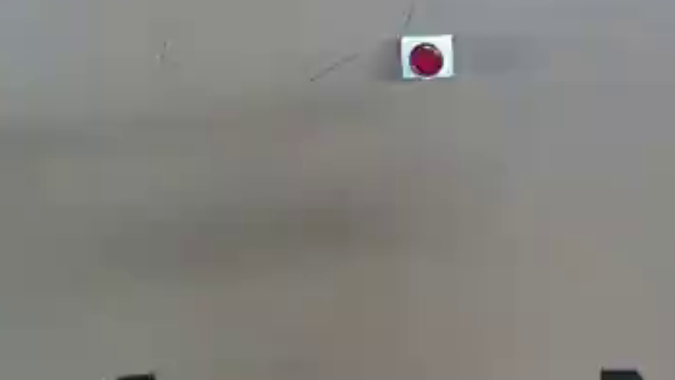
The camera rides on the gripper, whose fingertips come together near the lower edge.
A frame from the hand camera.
Prompt: How far left or right of the fingertips is the red switch at (425, 58)?
Response: Right: 5 millimeters

Prompt: How far must the end effector move forward until its tips are level with the red switch at (425, 58)?
Response: Approx. 367 millimeters

